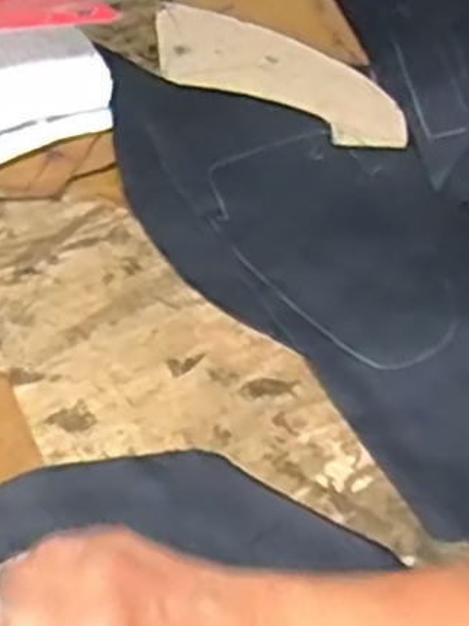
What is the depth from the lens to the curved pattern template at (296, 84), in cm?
60.9
